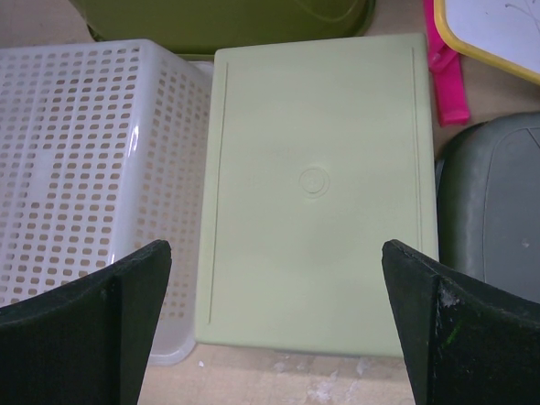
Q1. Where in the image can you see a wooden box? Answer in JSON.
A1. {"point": null}

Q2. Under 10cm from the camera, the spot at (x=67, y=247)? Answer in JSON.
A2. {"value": false}

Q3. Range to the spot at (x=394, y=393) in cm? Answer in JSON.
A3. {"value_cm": 32.1}

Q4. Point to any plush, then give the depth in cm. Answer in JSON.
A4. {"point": null, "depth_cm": null}

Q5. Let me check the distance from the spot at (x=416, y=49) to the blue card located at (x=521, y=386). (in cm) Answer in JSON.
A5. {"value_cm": null}

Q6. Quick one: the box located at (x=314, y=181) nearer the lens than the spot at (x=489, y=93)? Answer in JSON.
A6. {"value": true}

